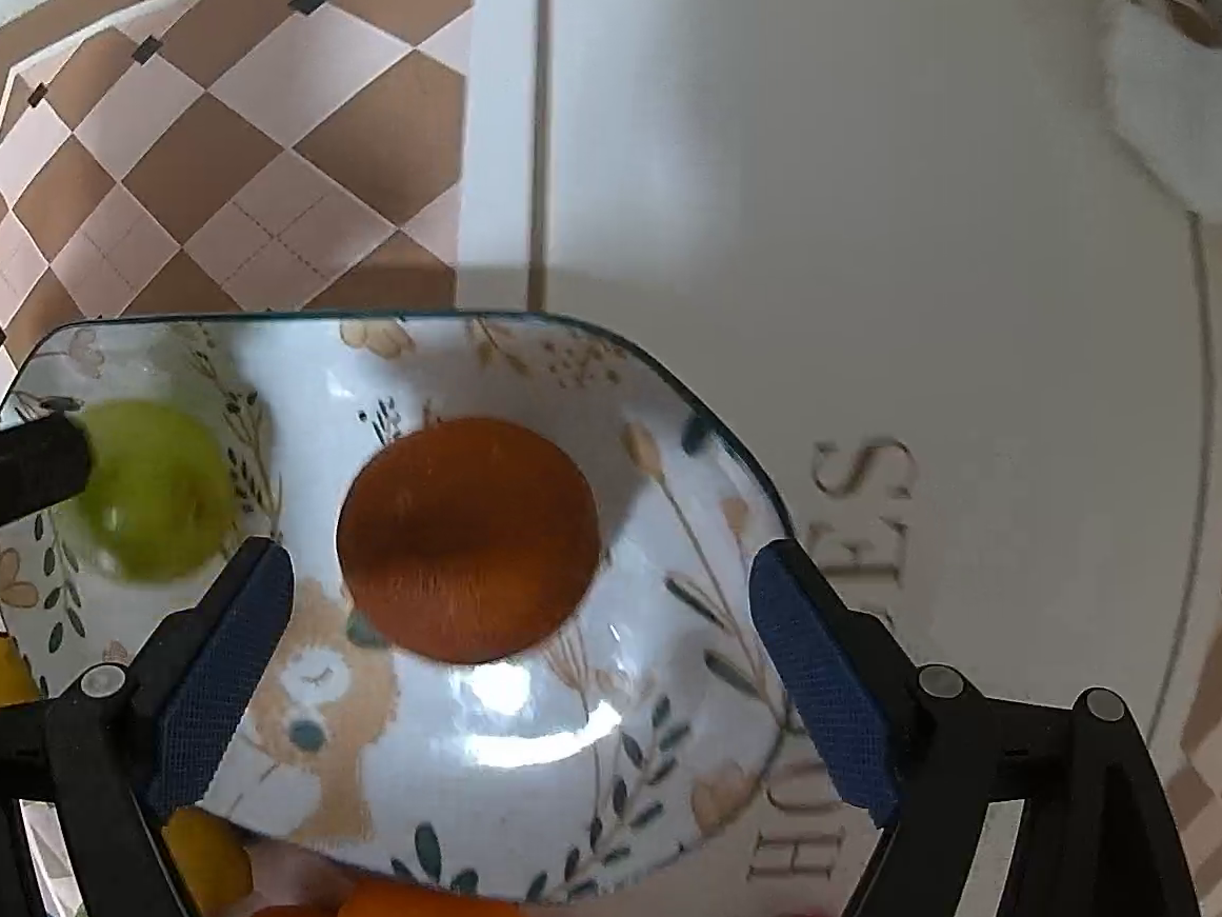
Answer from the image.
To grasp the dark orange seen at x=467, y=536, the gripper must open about 5.2 centimeters.
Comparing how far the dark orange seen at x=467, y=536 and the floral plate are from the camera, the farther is the floral plate.
